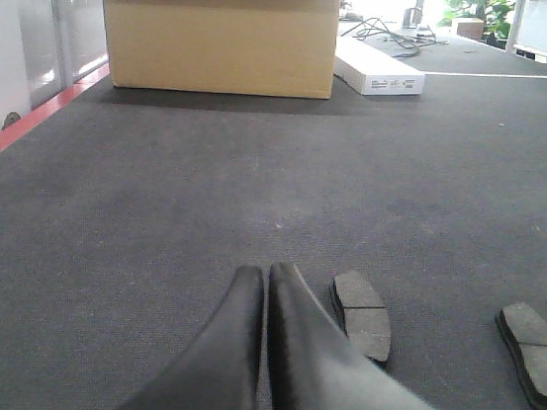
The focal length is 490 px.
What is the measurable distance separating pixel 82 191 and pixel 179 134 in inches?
8.99

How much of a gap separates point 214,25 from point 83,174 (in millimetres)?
468

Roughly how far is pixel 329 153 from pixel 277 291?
2.047ft

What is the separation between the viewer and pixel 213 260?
1.487 ft

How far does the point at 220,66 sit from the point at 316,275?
2.145 feet

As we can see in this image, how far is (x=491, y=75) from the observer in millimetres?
1342

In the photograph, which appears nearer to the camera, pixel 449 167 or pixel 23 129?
pixel 449 167

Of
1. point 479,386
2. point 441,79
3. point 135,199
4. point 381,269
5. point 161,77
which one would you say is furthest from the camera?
point 441,79

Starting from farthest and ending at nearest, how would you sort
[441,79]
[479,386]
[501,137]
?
1. [441,79]
2. [501,137]
3. [479,386]

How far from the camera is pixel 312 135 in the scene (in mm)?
789

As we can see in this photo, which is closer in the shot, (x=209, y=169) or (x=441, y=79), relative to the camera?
(x=209, y=169)

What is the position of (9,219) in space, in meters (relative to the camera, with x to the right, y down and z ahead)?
(-0.271, 0.015, 0.504)

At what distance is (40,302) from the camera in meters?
0.391

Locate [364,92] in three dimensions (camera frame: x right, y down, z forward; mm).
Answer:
(198, -246, 1056)

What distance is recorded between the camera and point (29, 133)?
28.97 inches

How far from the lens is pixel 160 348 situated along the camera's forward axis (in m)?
0.354

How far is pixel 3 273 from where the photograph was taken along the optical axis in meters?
0.425

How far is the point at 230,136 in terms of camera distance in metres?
0.770

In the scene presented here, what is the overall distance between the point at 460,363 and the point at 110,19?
86.7 cm

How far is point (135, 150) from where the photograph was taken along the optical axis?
695 millimetres

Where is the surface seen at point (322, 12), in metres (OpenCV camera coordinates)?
(0.095, -0.372, 0.925)

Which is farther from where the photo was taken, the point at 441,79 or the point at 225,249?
the point at 441,79

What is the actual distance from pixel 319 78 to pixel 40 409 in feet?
2.679
